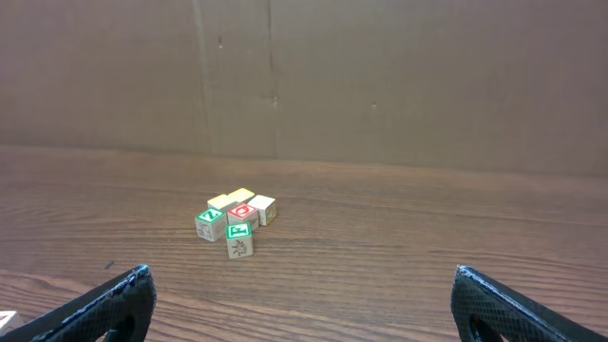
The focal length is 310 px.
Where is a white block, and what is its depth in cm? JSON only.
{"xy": [264, 203], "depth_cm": 43.5}
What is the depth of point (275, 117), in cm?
61.2
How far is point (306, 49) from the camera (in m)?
0.548
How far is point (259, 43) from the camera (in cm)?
55.8
